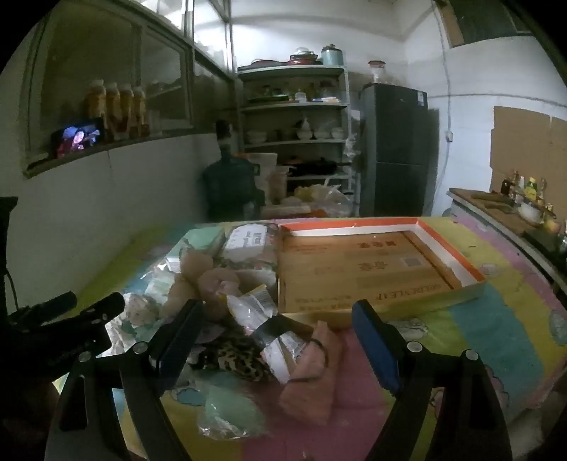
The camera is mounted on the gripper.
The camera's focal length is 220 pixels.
The range from the camera to the spot at (380, 178) is 1.7 m.
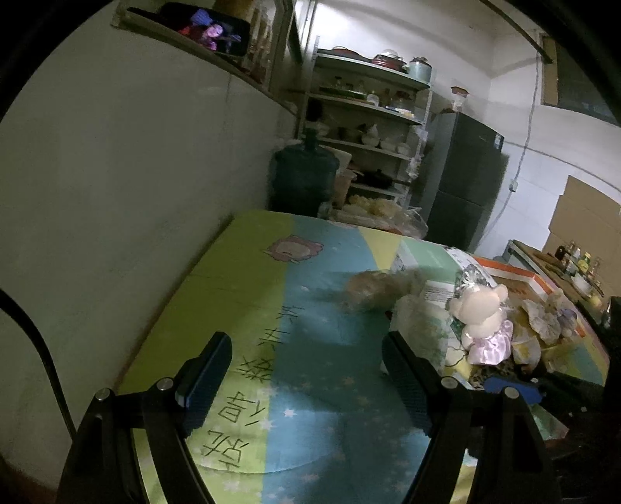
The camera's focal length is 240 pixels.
The range from the camera to the spot at (425, 211) is 1.9 m.
